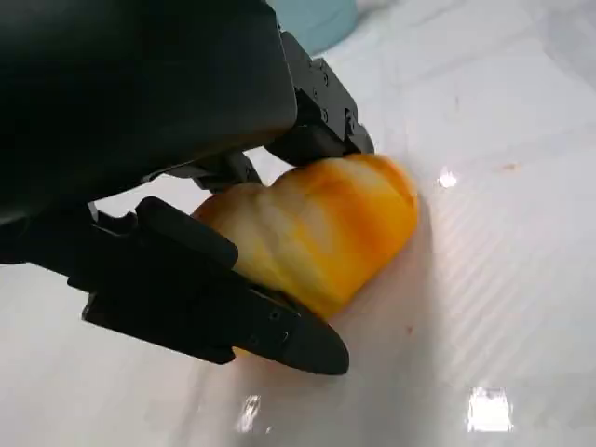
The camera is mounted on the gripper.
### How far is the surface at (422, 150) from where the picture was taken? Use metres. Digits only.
0.180

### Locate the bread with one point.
(321, 228)

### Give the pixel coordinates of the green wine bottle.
can't see any green wine bottle

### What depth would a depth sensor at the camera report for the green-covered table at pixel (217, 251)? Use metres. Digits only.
not in the image

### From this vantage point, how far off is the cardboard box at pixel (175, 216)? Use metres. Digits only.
not in frame

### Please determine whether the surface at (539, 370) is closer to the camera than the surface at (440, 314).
yes

